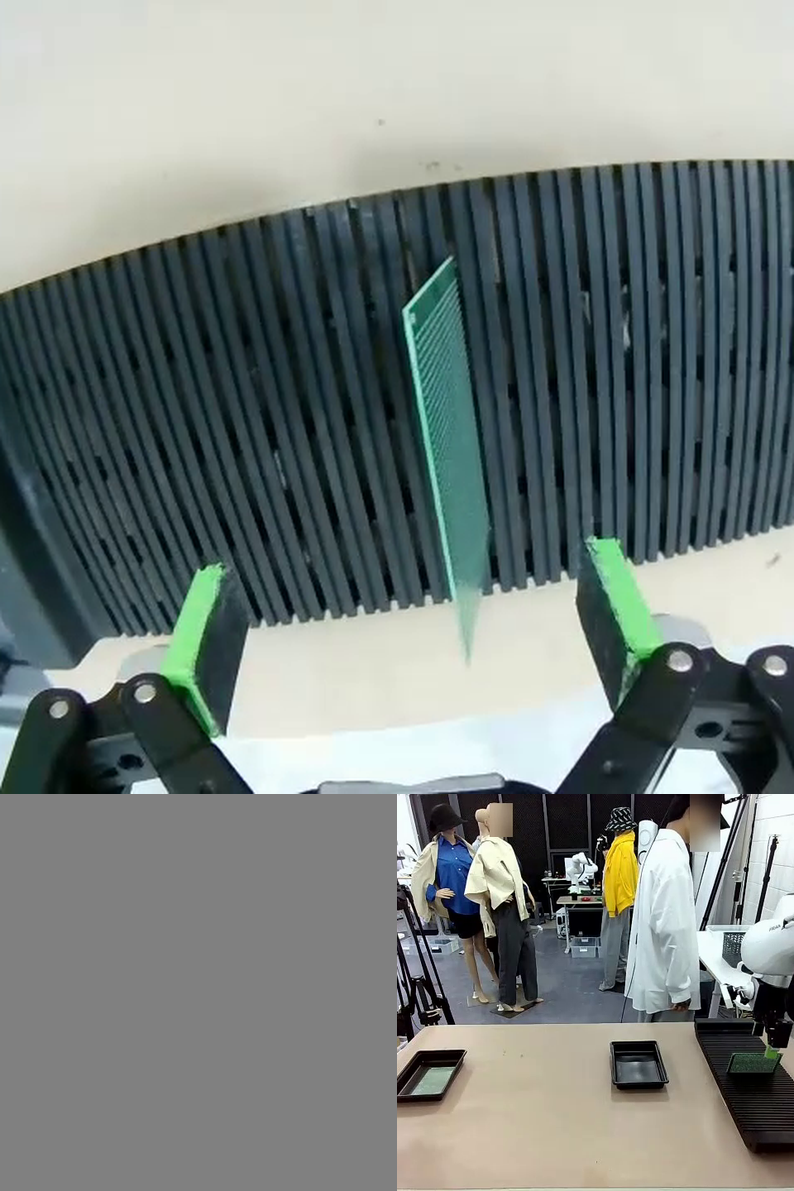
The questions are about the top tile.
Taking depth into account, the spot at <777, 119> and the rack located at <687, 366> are 12.0cm apart.
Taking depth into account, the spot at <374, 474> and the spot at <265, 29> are 17.9cm apart.
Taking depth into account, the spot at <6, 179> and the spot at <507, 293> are 21.7cm apart.
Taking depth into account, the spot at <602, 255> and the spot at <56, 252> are 22.0cm apart.
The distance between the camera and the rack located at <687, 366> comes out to 21.9cm.
